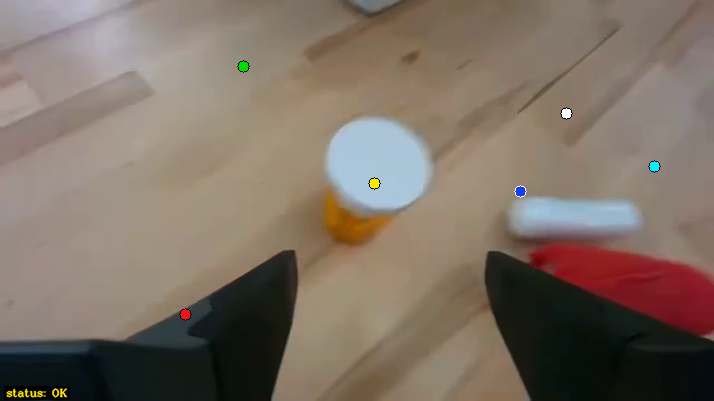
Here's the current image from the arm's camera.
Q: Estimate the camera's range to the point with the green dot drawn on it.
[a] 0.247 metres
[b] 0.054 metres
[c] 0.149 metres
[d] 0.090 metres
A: a
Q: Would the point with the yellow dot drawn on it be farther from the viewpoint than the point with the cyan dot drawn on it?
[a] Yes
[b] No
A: b
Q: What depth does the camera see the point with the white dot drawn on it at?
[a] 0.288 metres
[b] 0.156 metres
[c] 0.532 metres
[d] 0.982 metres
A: a
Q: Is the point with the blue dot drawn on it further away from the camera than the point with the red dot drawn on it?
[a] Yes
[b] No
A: a
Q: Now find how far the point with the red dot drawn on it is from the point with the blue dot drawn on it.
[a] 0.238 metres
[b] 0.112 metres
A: a
